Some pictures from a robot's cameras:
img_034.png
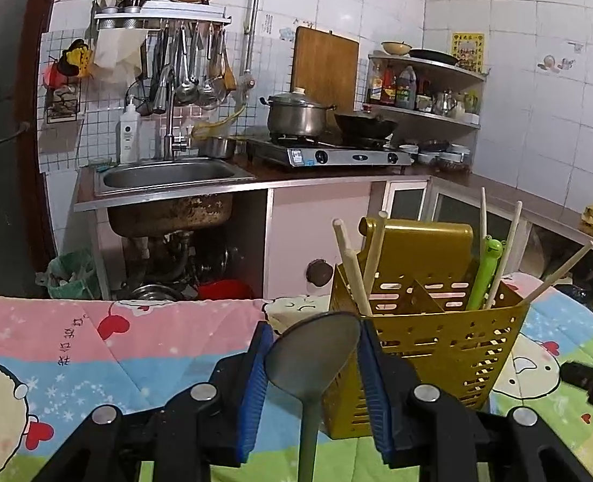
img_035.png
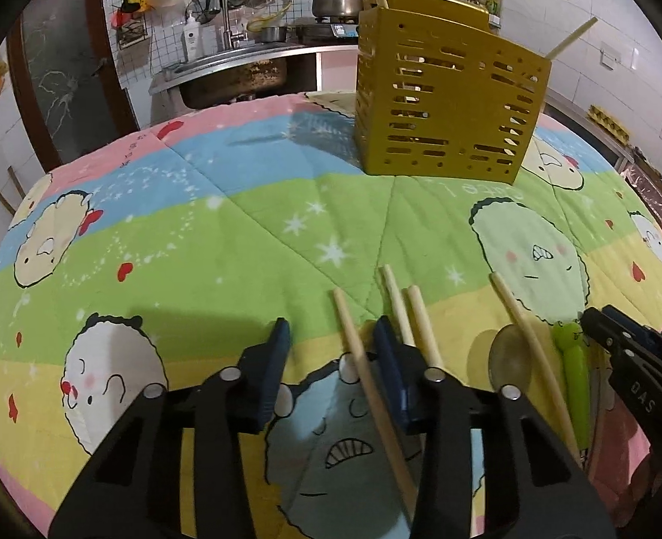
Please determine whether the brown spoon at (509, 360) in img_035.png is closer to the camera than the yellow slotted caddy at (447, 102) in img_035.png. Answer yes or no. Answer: yes
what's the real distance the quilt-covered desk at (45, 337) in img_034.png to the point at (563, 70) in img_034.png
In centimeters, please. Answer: approximately 227.5 cm
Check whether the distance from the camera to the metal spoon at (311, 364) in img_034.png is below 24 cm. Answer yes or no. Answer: yes
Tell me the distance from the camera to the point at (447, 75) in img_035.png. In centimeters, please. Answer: approximately 13.0 cm
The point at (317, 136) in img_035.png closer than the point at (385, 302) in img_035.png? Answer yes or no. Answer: no
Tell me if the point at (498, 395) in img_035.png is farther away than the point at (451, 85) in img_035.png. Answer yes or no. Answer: no
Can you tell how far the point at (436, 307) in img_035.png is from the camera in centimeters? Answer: approximately 12.7 cm
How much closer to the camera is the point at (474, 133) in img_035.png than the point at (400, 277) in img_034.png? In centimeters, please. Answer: 11.0 cm
